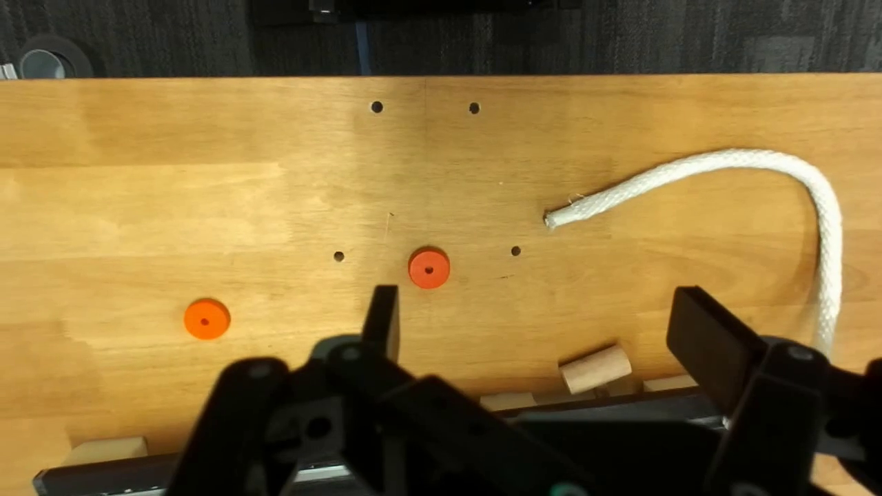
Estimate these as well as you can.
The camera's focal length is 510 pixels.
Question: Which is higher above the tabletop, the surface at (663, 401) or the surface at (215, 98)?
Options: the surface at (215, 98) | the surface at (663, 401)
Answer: the surface at (663, 401)

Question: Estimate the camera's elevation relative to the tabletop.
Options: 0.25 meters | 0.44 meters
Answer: 0.44 meters

